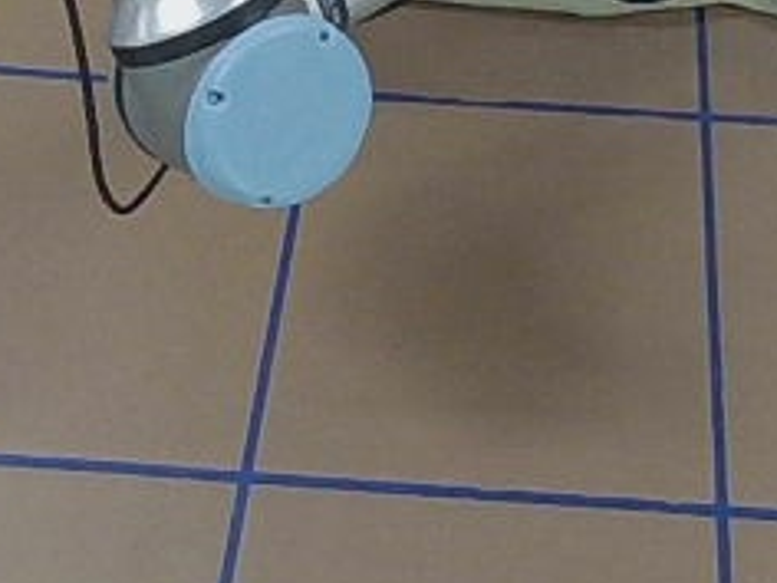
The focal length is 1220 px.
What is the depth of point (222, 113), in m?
0.67
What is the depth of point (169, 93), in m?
0.69
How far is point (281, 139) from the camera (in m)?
0.70
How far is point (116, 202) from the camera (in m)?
1.17
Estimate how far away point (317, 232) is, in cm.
115.5
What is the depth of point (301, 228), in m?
1.16
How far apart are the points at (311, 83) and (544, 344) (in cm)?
46.8
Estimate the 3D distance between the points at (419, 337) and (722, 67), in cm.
43.7
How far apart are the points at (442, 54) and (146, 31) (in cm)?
61.6
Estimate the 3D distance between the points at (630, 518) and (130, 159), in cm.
58.8
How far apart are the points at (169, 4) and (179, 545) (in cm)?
51.4
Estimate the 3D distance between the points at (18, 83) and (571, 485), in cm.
69.4
